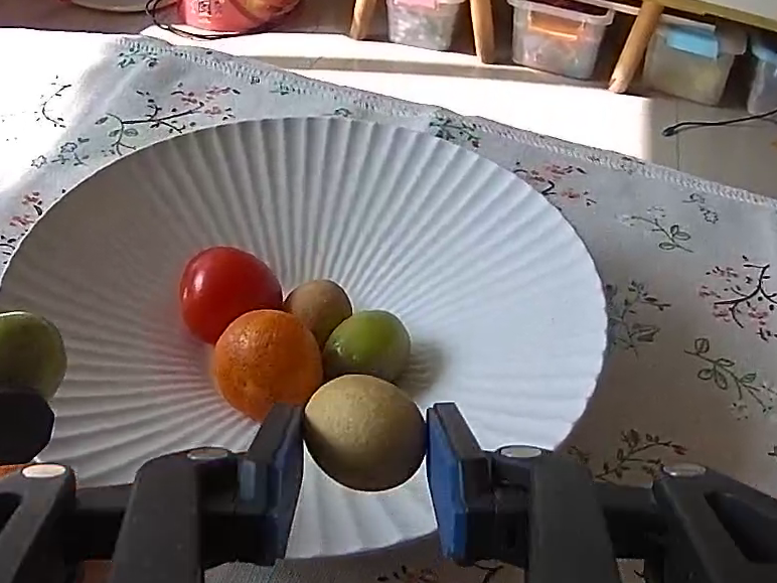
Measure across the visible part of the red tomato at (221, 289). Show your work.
Actual size ~ 3.5 cm
Endpoints: (181, 312), (265, 265)
Size in the image = sqrt((265 - 181)**2 + (312 - 265)**2) = 96 px
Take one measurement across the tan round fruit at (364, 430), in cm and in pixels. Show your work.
Actual size ~ 2.2 cm
Endpoints: (364, 375), (364, 490)
Size in the image = 490 - 375 = 115 px
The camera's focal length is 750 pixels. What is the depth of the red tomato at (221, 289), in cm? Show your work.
Depth = focal length * actual size / size in the image = 750 * 3.5 / 96 = 27.3 cm
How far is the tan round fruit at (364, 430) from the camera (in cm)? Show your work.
Depth = focal length * actual size / size in the image = 750 * 2.2 / 115 = 14.3 cm
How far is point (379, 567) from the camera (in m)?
0.21
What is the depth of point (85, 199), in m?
0.28
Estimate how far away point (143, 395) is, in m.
0.24
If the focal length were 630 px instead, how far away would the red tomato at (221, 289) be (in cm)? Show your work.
Depth = focal length * actual size / size in the image = 630 * 3.5 / 96 = 23.0 cm
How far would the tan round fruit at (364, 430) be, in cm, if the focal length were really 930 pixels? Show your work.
Depth = focal length * actual size / size in the image = 930 * 2.2 / 115 = 17.8 cm
